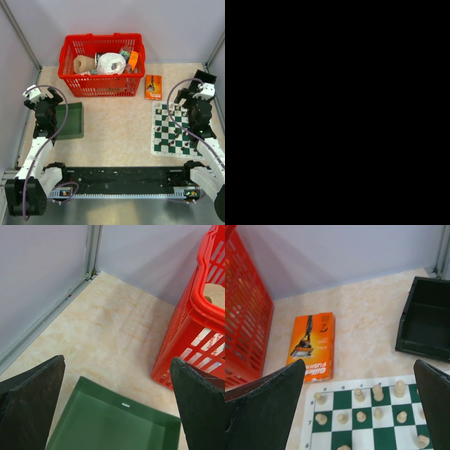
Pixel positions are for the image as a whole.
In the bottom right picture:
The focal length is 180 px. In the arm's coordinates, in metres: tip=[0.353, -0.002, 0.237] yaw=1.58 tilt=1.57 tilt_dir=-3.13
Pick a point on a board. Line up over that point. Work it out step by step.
Board: at (387, 438)
Spot straight below the gripper: (378, 430)
Offset right in the image ≈ 0.014 m
Offset up in the image ≈ -0.013 m
Image right, in the arm's axes = (cos(yaw), sin(yaw)) = (cos(1.58), sin(1.58)) = (-0.009, 1.000)
Image up, in the arm's axes = (-sin(yaw), cos(yaw)) = (-1.000, -0.009)
Move = offset right · image right + offset up · image up = 0.014 · (-0.009, 1.000) + (-0.013) · (-1.000, -0.009) = (0.013, 0.014) m
Target = tip + move = (0.353, -0.002) + (0.013, 0.014) = (0.366, 0.012) m
Distance to move = √(0.013² + 0.014²) = 0.019 m
Lined up before the move (within 0.02 m)? 0.019 < 0.02, so yes
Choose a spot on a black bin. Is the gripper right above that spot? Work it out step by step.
Black bin: at (434, 319)
Spot straight below the gripper: (378, 430)
Offset right in the image ≈ 0.148 m
Offset up in the image ≈ 0.235 m
Image right, in the arm's axes = (cos(yaw), sin(yaw)) = (cos(1.58), sin(1.58)) = (-0.009, 1.000)
Image up, in the arm's axes = (-sin(yaw), cos(yaw)) = (-1.000, -0.009)
Move = offset right · image right + offset up · image up = 0.148 · (-0.009, 1.000) + 0.235 · (-1.000, -0.009) = (-0.236, 0.146) m
Target = tip + move = (0.353, -0.002) + (-0.236, 0.146) = (0.117, 0.144) m
Distance to move = √((-0.236)² + 0.146²) = 0.278 m
Lined up (within 0.02 m)? 0.278 ≥ 0.02, so no
